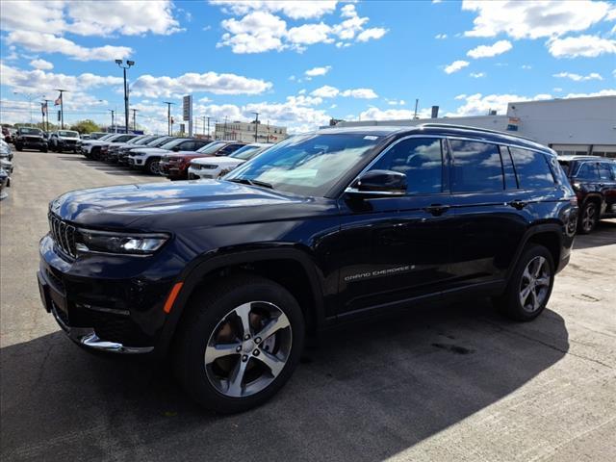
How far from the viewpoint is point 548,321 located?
4.77m

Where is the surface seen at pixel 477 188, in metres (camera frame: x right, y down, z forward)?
(1.47, -0.37, 3.99)

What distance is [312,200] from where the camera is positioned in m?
3.09

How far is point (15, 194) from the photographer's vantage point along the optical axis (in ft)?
38.7

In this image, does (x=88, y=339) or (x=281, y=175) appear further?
(x=281, y=175)

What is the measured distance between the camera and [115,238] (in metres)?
2.48

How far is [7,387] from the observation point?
3062 mm

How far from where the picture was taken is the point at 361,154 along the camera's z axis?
342 cm

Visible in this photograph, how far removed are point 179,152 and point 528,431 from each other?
17.4 meters

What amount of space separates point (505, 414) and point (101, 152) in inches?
1116

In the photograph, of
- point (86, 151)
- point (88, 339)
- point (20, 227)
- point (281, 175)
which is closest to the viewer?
point (88, 339)

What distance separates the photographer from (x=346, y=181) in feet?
10.6

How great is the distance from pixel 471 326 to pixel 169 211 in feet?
10.6

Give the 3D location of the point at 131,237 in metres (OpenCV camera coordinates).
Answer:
(-0.94, 0.03, 2.46)

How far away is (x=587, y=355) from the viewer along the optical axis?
396 centimetres

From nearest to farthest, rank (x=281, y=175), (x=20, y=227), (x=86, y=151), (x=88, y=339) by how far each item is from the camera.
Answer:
1. (x=88, y=339)
2. (x=281, y=175)
3. (x=20, y=227)
4. (x=86, y=151)

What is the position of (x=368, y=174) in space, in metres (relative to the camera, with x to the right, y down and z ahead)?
(0.40, -0.37, 3.05)

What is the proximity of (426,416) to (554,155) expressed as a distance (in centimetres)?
350

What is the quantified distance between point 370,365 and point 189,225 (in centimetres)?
186

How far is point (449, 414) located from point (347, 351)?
1041 mm

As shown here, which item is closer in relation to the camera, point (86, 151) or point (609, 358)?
point (609, 358)

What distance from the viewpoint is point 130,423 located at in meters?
2.72

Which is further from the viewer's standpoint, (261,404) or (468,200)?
(468,200)
